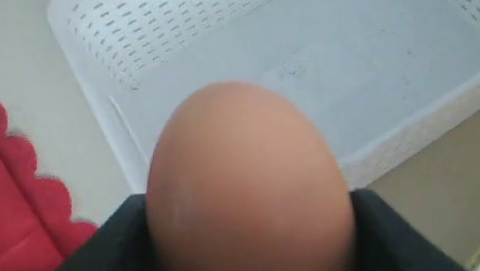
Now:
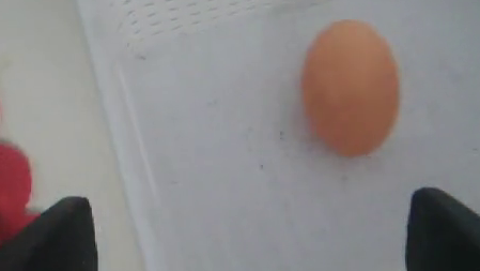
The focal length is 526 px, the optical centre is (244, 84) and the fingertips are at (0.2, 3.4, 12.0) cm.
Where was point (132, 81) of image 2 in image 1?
[130, 108]
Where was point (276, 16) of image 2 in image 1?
[231, 25]
